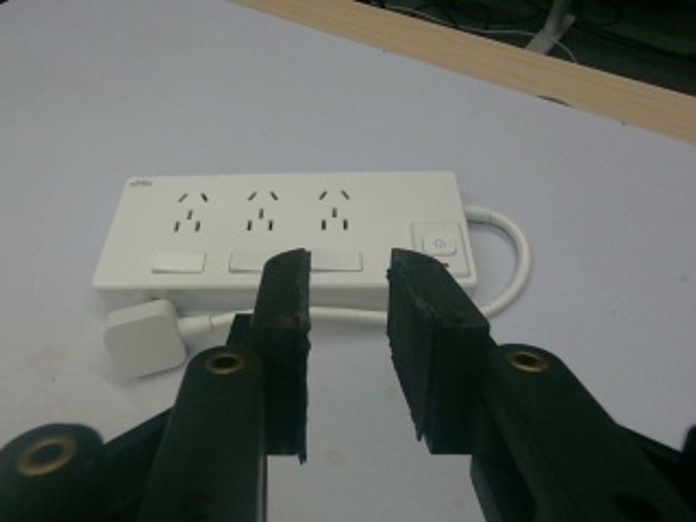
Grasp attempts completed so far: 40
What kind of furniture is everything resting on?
Table

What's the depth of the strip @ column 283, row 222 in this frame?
About 11.0 inches

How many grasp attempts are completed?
40 grasp attempts

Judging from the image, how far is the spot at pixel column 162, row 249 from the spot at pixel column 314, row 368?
About 4.4 inches

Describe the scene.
A white power strip with three groups of outlets and a switch lies on a pale surface, its cord looping around from the right to a plug at the lower left. Two dark gripper fingers reach in from the bottom of the view. A light wood-coloured edge runs across the upper right, with cables in the dark area beyond it.

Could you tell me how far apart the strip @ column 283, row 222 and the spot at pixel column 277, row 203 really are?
About 0.7 inches

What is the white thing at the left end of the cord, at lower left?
Plug

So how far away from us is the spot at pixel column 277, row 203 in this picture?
About 11.3 inches

